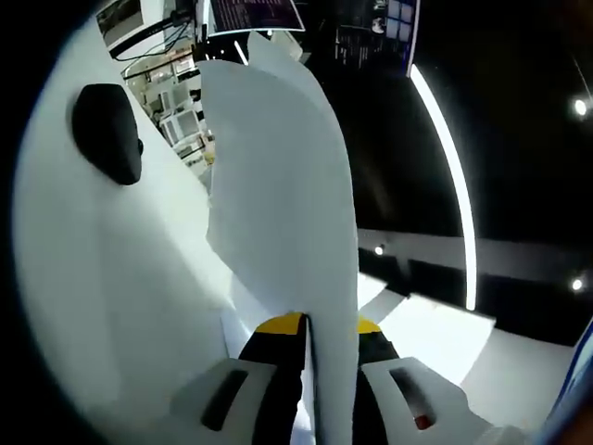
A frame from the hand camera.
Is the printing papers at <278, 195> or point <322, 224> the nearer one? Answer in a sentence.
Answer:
Between the printing papers at <278, 195> and point <322, 224>, the one more in the foreground is point <322, 224>.
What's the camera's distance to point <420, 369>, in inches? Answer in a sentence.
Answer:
From where the picture was taken, point <420, 369> is about 2.0 in away.
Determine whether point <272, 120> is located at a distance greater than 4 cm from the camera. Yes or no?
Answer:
Yes.
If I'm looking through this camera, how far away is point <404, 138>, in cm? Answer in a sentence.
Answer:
Seen from the camera, point <404, 138> lies at a depth of 195.2 cm.
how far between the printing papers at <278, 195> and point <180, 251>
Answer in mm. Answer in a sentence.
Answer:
Measured in 3D, the distance from the printing papers at <278, 195> to point <180, 251> is 199 mm.
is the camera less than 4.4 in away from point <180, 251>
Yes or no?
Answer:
No.
